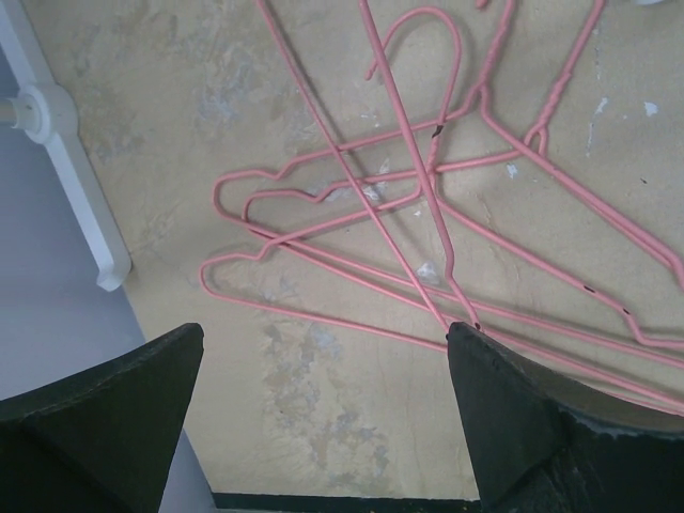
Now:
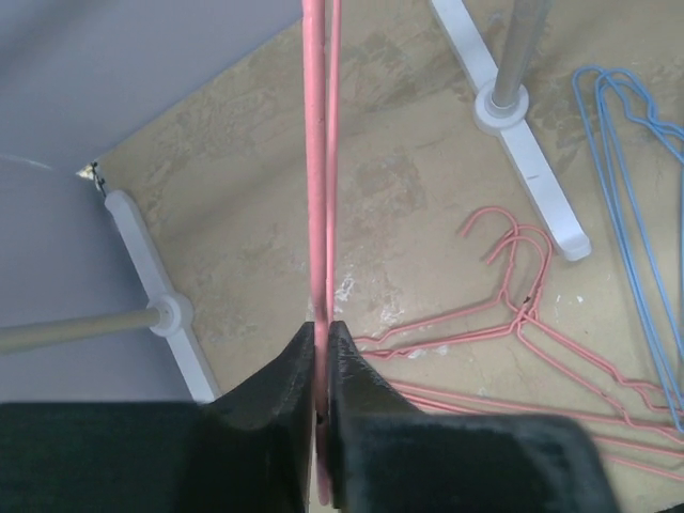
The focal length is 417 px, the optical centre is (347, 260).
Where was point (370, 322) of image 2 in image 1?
[273, 138]
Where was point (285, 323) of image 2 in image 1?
[172, 135]
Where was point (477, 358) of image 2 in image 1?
[425, 213]
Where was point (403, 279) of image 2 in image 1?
[322, 65]
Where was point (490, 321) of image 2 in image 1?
[456, 148]
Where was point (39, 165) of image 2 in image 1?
out of view
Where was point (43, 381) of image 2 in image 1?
out of view
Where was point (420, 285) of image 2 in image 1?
[348, 77]
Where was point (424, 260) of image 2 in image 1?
[358, 27]
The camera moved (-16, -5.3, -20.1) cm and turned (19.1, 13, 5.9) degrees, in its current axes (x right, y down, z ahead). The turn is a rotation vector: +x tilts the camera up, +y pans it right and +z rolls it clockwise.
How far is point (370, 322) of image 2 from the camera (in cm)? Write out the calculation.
Same point in image 1: (273, 138)
Lens distortion: small
Corrected for the turn = (273, 138) rotated by (-19.1, -13, -5.9) degrees = (168, 291)
Shift in x = 168 - 370 = -202 px
Pixels from centre = 168 - 347 = -179 px
Depth = (focal length × move right - pixels from centre × move ahead) / shift = (417 × (-16) - (-179) × (-20.1)) / (-202) = (-6672 - 3597.9) / (-202) = -10269.9 / (-202) = 50.8 cm
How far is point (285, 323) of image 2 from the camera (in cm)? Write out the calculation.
Same point in image 1: (172, 135)
Lens distortion: small
Corrected for the turn = (172, 135) rotated by (-19.1, -13, -5.9) degrees = (50, 296)
Shift in x = 50 - 285 = -235 px
Pixels from centre = 50 - 347 = -297 px
Depth = (focal length × move right - pixels from centre × move ahead) / shift = (417 × (-16) - (-297) × (-20.1)) / (-235) = (-6672 - 5969.7) / (-235) = -12641.7 / (-235) = 53.8 cm
